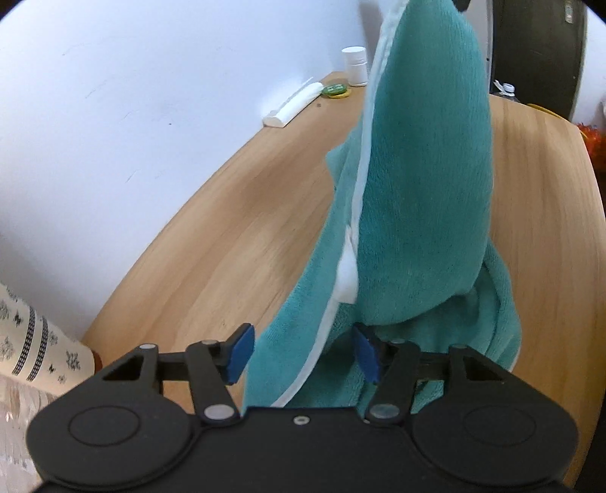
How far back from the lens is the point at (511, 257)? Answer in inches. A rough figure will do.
8

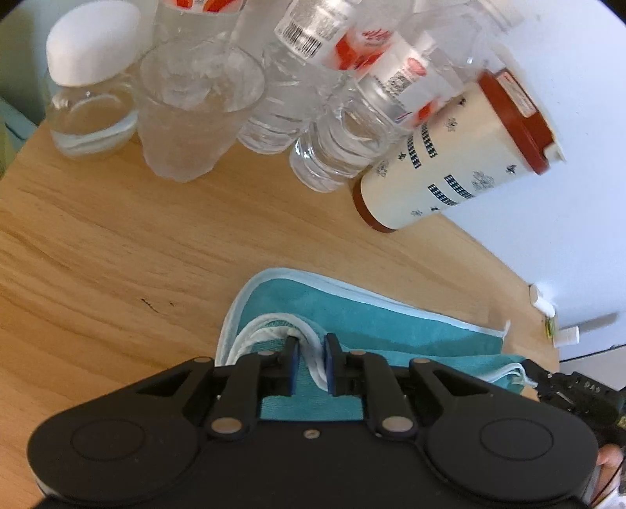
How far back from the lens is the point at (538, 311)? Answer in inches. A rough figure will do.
17

